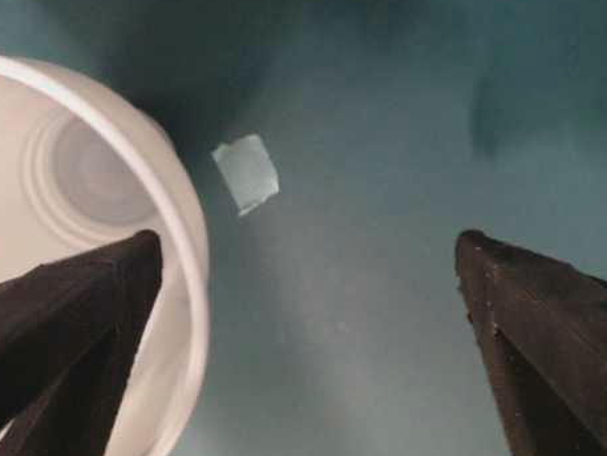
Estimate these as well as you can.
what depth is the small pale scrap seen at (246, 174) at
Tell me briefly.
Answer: Close to 19.3 cm.
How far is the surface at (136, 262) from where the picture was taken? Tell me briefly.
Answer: Roughly 11.5 cm.
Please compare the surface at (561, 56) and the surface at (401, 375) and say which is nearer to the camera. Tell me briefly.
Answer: The surface at (561, 56), it seems.
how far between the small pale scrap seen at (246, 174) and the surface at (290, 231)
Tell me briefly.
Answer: roughly 1.7 cm
